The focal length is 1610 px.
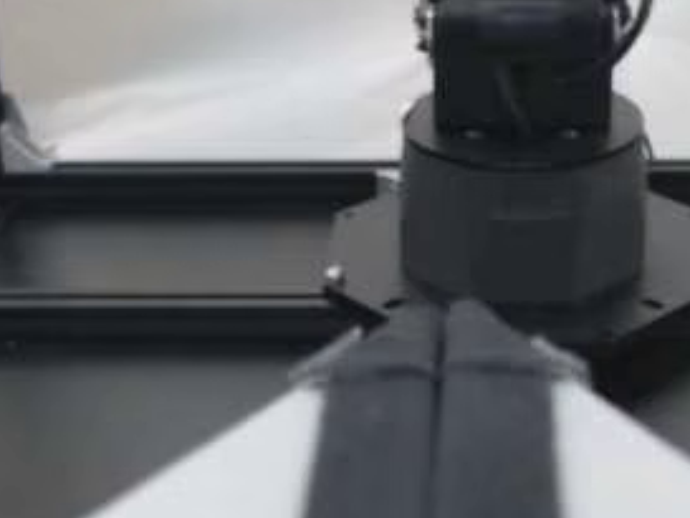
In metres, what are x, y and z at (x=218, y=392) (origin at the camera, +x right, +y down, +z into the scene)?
(-0.063, 0.067, 0.806)

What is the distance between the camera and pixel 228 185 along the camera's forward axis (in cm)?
103.1

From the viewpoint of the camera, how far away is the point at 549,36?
0.69 metres

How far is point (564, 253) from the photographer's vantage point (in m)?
0.74

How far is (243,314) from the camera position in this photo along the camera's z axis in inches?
33.40

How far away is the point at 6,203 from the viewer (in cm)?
103.6

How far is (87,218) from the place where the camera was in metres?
1.02

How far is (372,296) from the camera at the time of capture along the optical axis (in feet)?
2.58

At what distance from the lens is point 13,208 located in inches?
40.83

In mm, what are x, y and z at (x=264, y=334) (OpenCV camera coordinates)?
(-42, 40, 851)

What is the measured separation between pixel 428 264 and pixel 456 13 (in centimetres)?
13.2

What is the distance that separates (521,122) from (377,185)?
0.31m

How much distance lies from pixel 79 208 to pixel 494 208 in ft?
1.26

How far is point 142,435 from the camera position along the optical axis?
770mm

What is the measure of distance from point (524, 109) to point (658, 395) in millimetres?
165

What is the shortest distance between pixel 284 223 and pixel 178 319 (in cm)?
16.7

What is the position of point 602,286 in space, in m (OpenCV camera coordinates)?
(0.123, 0.013, 0.763)

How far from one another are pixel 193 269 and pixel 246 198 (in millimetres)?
101
